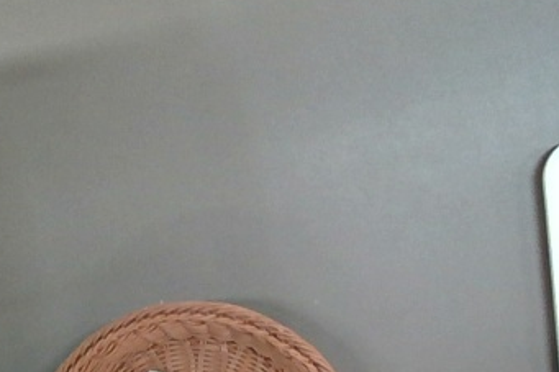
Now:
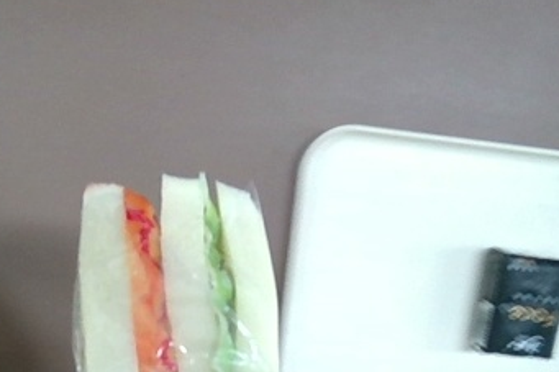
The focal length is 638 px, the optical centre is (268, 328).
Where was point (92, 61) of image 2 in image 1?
[377, 144]
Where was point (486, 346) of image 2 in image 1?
out of view
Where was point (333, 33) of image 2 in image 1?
[542, 78]
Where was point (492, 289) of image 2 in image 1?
out of view
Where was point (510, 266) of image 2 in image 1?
out of view
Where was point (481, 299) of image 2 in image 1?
out of view
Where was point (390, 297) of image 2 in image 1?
out of view
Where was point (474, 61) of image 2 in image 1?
out of view
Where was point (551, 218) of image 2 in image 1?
out of view
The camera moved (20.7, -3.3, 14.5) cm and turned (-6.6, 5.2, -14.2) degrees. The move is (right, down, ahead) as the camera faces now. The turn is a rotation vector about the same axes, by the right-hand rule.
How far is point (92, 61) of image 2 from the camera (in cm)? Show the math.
Same point in image 1: (377, 144)
Lens distortion: small
Corrected for the turn = (377, 144) rotated by (6.6, -5.2, 14.2) degrees = (373, 92)
Shift in x = 373 - 92 = 281 px
Pixels from centre = 373 - 268 = 105 px
Depth = (focal length * move right - pixels from centre * move ahead) / shift = (638 * 20.7 - 105 * 14.5) / 281 = (13206.6 - 1522.5) / 281 = 11684.1 / 281 = 41.6 cm
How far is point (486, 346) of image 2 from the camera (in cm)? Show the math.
Same point in image 1: out of view, so can't triangulate
Depth by eye ≈ 45.4 cm
